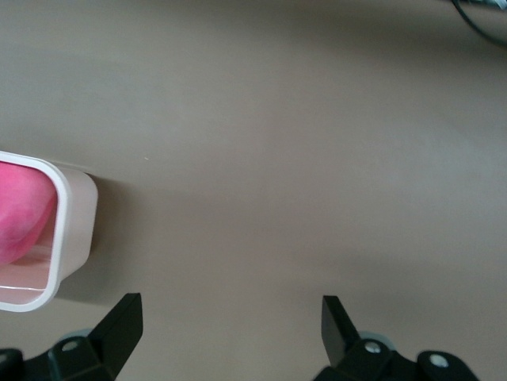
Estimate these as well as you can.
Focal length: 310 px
1. What distance is the toy seen at (x=24, y=215) from the robot's fingertips, in centimeters?
44.5 centimetres
